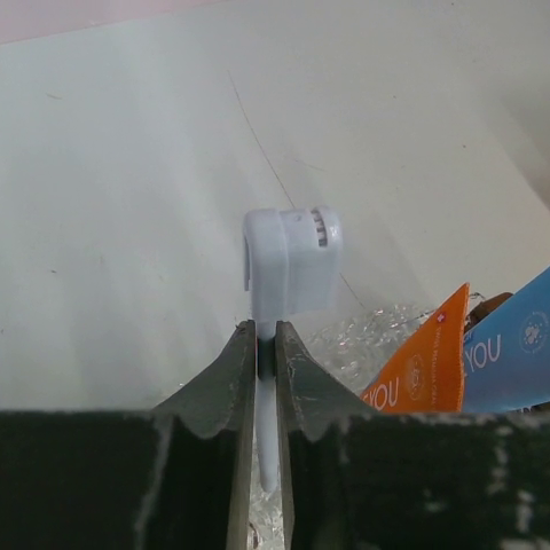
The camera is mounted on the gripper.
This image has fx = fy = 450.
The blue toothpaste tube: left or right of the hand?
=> right
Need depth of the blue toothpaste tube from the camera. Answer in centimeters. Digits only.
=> 13.9
